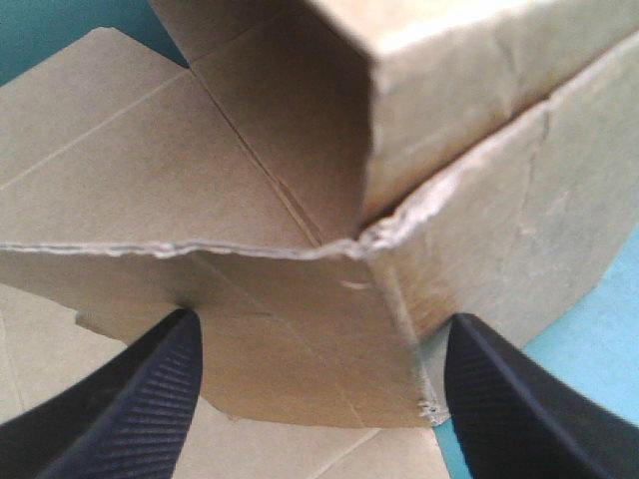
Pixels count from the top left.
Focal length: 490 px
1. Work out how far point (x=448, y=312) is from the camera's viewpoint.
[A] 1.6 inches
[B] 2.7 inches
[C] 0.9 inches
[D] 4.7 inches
D
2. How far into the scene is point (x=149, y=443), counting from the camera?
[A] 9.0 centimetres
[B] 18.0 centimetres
A
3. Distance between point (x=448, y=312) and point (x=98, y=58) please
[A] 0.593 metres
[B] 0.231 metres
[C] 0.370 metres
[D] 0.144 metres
C
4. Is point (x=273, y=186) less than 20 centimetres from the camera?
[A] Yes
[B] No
B
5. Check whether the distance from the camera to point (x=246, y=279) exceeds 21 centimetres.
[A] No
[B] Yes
A
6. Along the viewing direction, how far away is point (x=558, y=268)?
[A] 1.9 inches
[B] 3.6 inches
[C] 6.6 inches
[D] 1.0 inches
C
